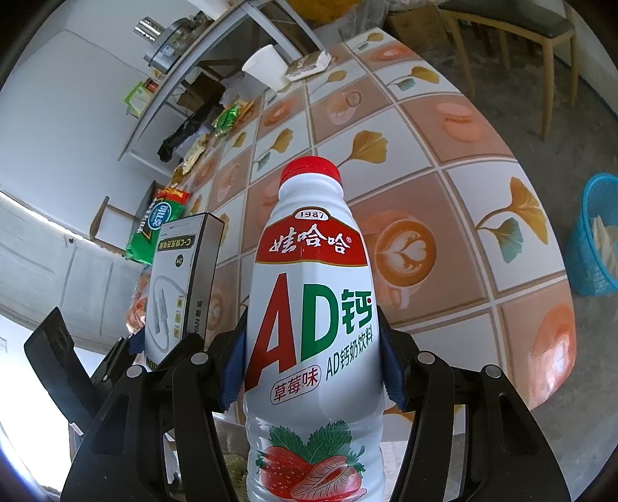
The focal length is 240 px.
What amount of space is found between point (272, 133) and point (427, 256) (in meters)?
0.283

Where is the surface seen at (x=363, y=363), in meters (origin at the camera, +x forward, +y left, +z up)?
(0.084, -0.019, -0.042)

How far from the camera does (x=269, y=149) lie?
11.61 inches

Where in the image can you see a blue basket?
(595, 236)

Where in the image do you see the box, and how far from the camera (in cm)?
(182, 278), 17.5 cm

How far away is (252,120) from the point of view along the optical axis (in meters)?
0.387

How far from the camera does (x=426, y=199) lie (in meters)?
0.145

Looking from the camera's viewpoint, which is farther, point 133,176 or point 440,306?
point 133,176

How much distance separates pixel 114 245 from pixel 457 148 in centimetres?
187.4

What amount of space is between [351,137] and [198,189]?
32.9cm

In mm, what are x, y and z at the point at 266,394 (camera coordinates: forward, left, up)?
(77, 18, -52)

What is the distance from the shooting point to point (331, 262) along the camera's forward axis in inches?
3.78

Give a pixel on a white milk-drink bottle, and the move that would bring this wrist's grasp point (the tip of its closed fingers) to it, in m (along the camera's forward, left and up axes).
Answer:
(313,309), offset (-0.043, 0.002, 0.016)

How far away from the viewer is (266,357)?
0.273 feet

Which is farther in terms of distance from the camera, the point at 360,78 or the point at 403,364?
the point at 360,78

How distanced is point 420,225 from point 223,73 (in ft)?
7.387

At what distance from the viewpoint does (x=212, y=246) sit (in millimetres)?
189

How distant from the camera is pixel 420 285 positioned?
0.423ft

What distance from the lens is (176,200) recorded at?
39.5 centimetres

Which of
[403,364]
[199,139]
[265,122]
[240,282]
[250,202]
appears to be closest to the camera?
[403,364]
